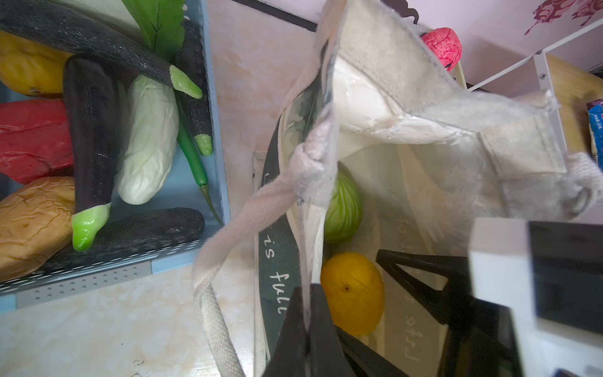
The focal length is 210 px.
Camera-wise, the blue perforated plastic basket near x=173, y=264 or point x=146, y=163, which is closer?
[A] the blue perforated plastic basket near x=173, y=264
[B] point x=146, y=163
[A] the blue perforated plastic basket near x=173, y=264

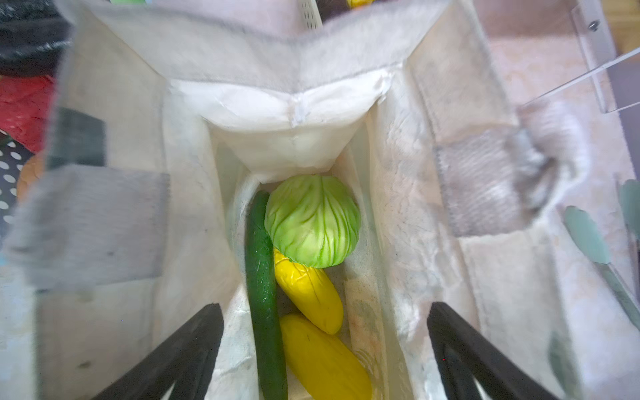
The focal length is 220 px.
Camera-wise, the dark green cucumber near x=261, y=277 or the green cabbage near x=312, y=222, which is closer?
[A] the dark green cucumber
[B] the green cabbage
[B] the green cabbage

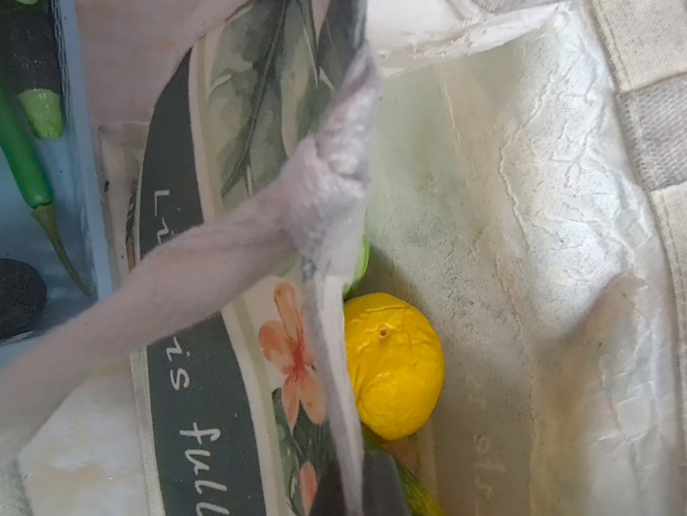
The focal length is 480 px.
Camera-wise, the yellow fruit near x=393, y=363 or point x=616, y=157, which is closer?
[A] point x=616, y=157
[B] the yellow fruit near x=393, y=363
[A] point x=616, y=157

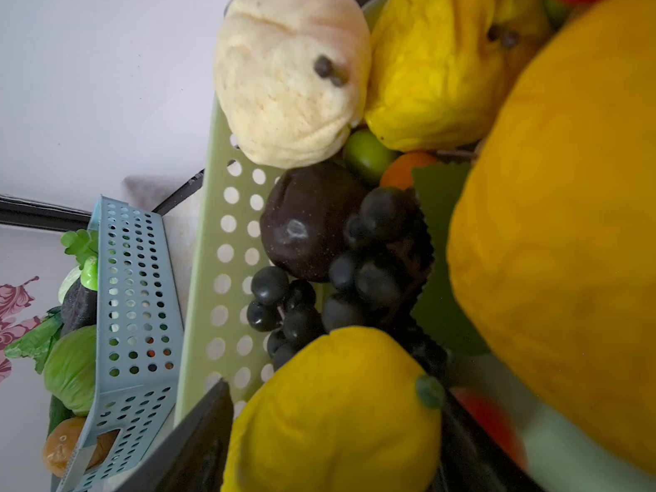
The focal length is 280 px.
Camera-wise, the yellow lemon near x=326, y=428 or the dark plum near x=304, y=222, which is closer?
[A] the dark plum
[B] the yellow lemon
[B] the yellow lemon

